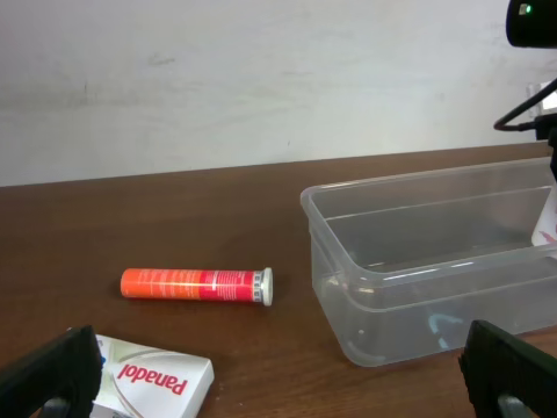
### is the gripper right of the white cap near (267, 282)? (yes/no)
yes

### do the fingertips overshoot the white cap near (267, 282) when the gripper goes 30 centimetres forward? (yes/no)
yes

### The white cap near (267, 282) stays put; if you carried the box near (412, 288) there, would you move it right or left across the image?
left

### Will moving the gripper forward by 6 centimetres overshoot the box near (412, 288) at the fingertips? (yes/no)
no

